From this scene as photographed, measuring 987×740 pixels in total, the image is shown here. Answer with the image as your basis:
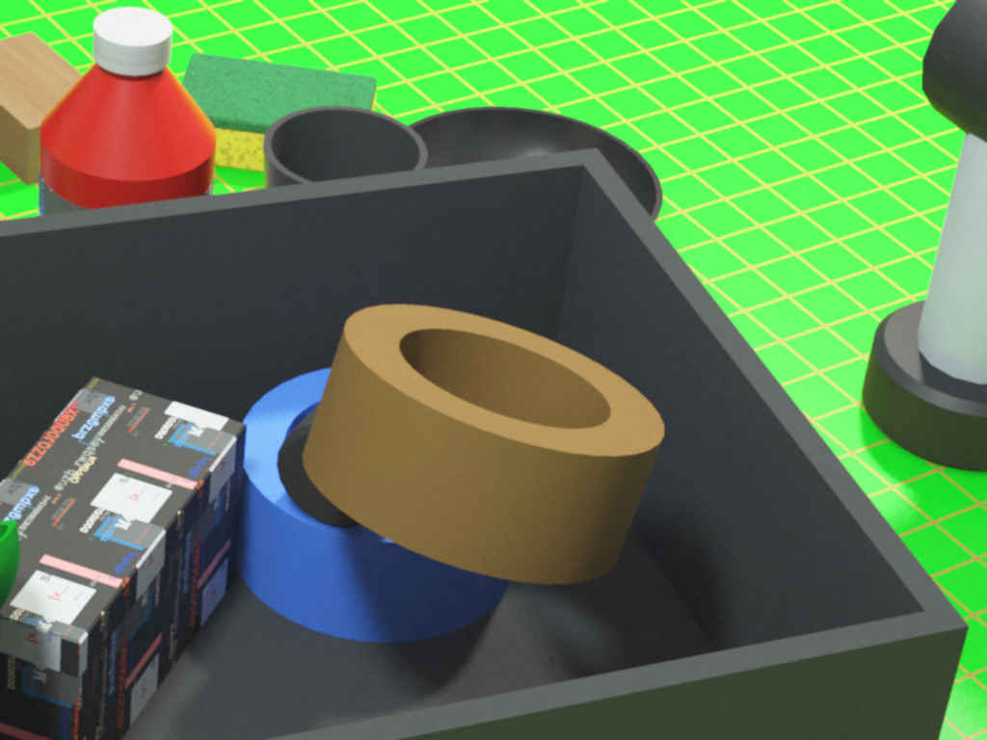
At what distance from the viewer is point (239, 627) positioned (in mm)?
1080

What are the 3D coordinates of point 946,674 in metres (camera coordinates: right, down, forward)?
(0.148, 0.100, 0.953)

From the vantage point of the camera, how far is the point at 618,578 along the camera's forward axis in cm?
112.8

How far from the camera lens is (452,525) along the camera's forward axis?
3.102 ft

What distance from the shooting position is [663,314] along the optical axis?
3.609ft

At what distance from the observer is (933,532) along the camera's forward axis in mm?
1179

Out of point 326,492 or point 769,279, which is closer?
point 326,492

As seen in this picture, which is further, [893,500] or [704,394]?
[893,500]

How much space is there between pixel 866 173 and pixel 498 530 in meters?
0.512

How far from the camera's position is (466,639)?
1089 millimetres

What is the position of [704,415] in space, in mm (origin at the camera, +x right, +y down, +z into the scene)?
(78, 17, 1080)

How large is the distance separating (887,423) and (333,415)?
1.091 ft

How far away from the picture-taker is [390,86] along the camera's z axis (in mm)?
1421

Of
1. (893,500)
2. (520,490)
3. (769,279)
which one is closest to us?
(520,490)

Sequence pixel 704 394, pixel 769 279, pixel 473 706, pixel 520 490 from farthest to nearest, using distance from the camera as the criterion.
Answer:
pixel 769 279 → pixel 704 394 → pixel 520 490 → pixel 473 706

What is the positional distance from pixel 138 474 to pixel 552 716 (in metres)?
0.210

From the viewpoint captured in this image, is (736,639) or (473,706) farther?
(736,639)

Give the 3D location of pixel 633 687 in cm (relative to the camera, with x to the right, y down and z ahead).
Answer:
(4.3, 9.8, 90.0)

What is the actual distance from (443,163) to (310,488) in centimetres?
31.8

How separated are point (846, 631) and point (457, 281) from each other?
28.6cm

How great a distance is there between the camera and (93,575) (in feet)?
3.216

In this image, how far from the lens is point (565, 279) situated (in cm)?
118.1

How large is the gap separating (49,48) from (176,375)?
0.926ft
